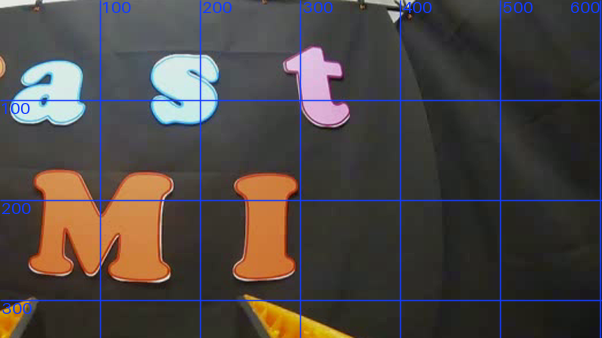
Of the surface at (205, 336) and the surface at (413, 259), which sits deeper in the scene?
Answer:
The surface at (413, 259).
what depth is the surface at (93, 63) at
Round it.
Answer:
About 88 cm.
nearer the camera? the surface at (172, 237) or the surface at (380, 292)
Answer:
The surface at (172, 237).
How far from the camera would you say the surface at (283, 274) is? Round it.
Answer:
About 85 cm.
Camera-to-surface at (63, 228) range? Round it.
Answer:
About 71 cm.
